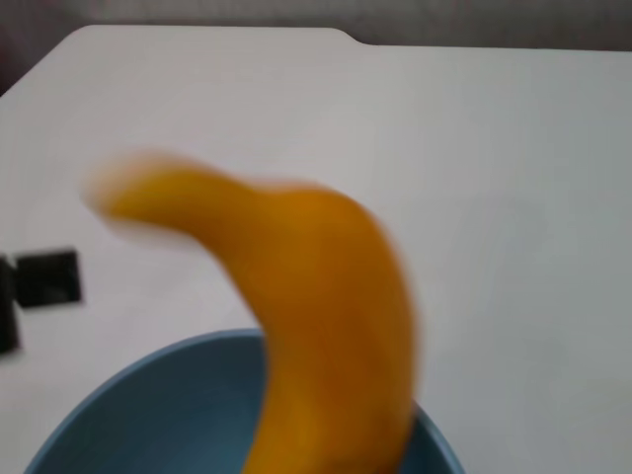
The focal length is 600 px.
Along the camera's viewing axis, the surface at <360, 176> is 42.4 cm out.
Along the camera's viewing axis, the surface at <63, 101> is 65.0 cm out.
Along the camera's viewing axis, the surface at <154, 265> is 42.8 cm out.
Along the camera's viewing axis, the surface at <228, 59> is 60.5 cm out.
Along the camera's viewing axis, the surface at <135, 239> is 45.4 cm out.
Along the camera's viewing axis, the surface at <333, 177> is 43.2 cm out.
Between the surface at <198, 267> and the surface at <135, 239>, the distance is 7.2 cm.
